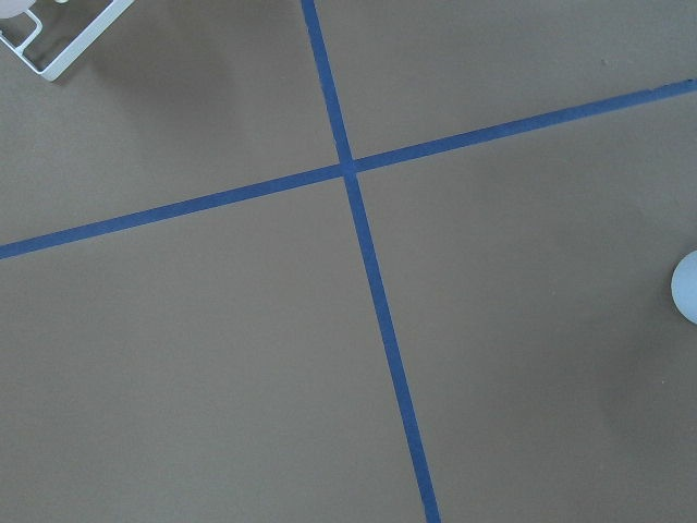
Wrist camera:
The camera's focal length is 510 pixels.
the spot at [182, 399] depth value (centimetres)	37
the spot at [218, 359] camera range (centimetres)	37
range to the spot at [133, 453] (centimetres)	37
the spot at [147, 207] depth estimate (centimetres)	38
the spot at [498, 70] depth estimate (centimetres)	38
